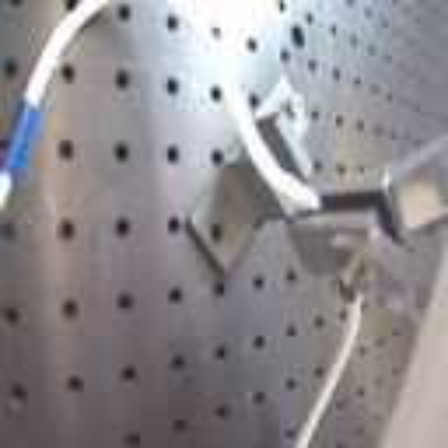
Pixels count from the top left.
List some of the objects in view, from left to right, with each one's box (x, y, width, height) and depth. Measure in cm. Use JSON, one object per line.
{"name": "white cable", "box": [24, 0, 88, 108], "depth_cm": 12.9}
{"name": "gray metal bracket", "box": [189, 77, 123, 196], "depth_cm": 18.4}

